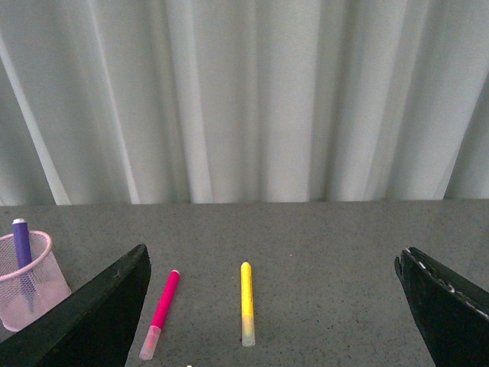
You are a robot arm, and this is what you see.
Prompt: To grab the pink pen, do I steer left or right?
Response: left

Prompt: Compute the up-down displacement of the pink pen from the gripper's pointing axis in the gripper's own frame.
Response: 27.0 centimeters down

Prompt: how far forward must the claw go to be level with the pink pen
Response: about 13.5 centimeters

